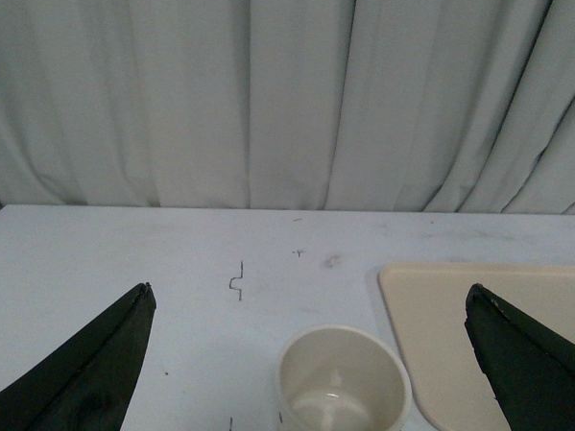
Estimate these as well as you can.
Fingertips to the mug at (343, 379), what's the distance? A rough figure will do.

28 centimetres.

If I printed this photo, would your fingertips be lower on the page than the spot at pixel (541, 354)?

No.

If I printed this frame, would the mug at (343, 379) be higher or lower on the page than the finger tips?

Lower.

